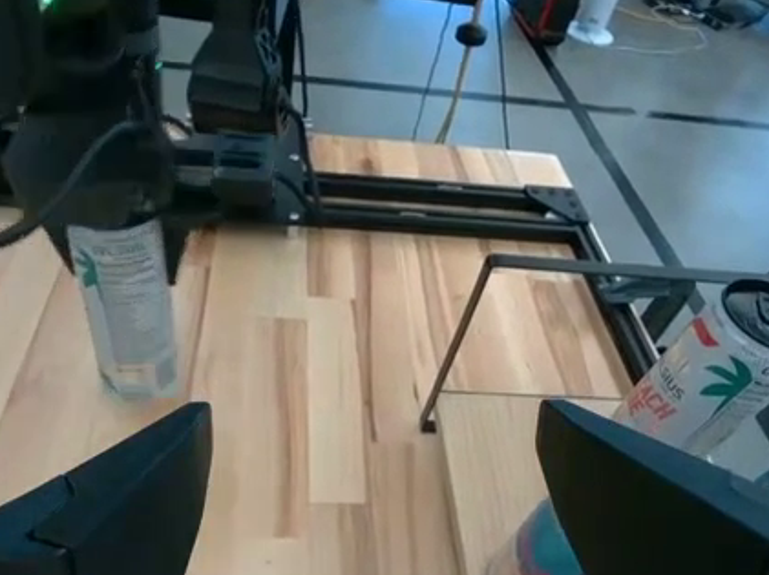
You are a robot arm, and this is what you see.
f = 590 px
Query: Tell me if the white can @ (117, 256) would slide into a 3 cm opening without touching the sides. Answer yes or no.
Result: no
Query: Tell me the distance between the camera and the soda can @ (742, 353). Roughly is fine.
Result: 30 cm
